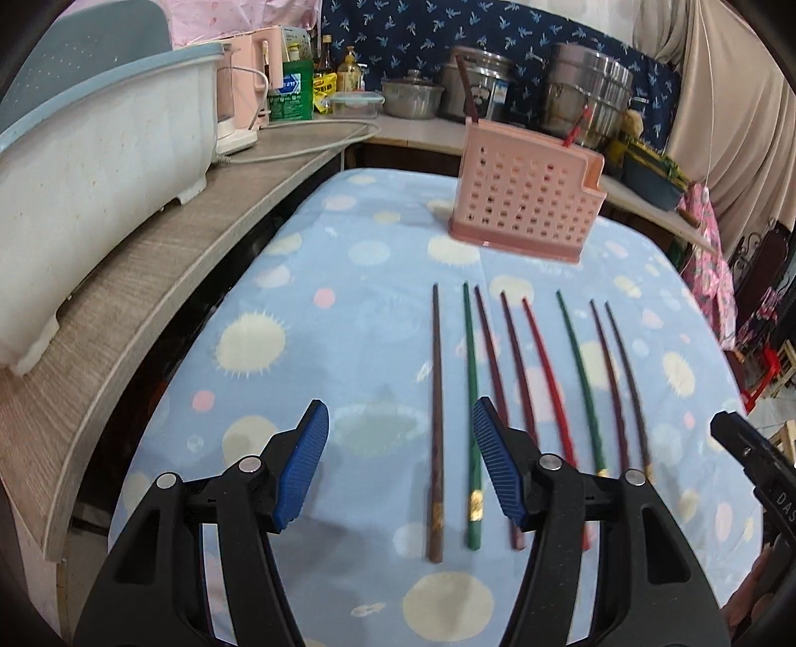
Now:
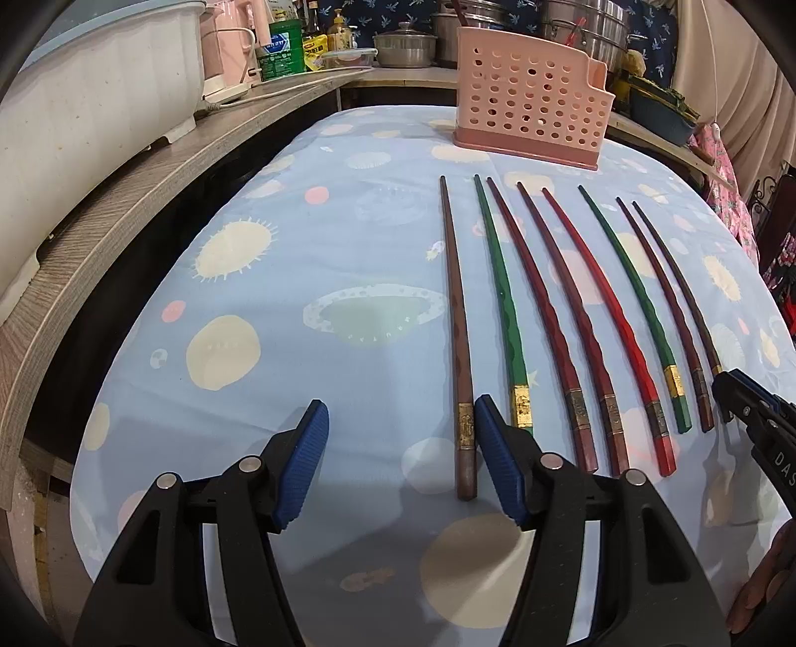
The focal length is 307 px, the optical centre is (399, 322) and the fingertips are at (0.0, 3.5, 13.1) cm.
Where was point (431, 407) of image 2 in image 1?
[413, 504]
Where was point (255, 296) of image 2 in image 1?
[275, 399]
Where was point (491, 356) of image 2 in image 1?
[458, 466]
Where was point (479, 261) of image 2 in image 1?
[458, 383]
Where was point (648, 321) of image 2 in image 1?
[591, 433]
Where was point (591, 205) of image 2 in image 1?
[564, 314]
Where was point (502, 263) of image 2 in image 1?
[476, 385]
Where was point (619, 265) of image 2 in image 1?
[576, 379]
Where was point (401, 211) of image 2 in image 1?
[397, 325]
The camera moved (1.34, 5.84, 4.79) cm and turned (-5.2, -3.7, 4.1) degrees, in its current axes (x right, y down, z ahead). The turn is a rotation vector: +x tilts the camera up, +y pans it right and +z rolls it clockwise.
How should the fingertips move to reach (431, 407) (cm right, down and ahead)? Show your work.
Match in image 1: (413, 504)
Lens distortion: too large to triangulate
Depth ~ 12.4 cm
Right of the camera = (x - centre x) * depth / focal length = (431 - 399) * 12.4 / 307 = 1.3 cm
Down from the camera = (y - centre y) * depth / focal length = (407 - 322) * 12.4 / 307 = 3.4 cm
Offset = (right, down, depth) - fingertips = (1.3, 3.4, 12.4) - (0.0, 3.5, 13.1) = (1.3, -0.1, -0.7) cm
Would closing now pinch that exact spot? yes
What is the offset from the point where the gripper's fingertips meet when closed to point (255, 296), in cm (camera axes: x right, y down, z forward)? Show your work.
Match in image 1: (275, 399)
Lens distortion: too large to triangulate
Depth ~ 16.4 cm
Right of the camera ~ -8.4 cm
Down from the camera ~ -1.5 cm
Offset = (right, down, depth) - fingertips = (-8.4, -1.5, 16.4) - (0.0, 3.5, 13.1) = (-8.4, -5.0, 3.3) cm
Would closing now pinch that exact spot? no
